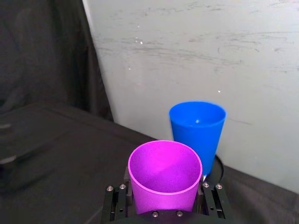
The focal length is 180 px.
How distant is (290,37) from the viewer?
1.394 feet

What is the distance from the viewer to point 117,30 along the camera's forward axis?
773mm

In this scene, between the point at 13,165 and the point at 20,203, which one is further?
the point at 13,165

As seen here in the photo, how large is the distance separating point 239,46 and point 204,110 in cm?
36.7

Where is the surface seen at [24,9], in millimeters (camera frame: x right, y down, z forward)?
(-448, -369, 657)

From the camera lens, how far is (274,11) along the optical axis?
0.423 metres

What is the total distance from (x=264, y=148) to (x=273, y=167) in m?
0.070

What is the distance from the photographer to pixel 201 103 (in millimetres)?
234

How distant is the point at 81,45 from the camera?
0.834 metres

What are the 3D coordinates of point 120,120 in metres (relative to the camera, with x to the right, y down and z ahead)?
(-0.163, 0.045, 1.047)

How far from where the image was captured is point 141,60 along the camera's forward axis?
756 mm

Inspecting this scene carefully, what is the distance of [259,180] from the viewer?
33.1 centimetres

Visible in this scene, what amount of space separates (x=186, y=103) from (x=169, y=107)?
53.1 cm

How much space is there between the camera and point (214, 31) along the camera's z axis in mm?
526

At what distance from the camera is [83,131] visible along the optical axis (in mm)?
522

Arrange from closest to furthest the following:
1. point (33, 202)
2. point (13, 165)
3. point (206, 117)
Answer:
point (206, 117) < point (33, 202) < point (13, 165)

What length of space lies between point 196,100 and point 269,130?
9.61 inches

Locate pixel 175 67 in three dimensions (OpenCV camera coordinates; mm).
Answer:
(95, -160, 664)

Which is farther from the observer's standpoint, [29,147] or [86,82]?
[86,82]

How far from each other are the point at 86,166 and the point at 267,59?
1.689 ft

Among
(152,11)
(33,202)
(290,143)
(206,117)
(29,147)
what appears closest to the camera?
(206,117)

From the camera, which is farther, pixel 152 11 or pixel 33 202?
pixel 152 11

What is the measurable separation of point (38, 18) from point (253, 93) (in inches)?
31.33
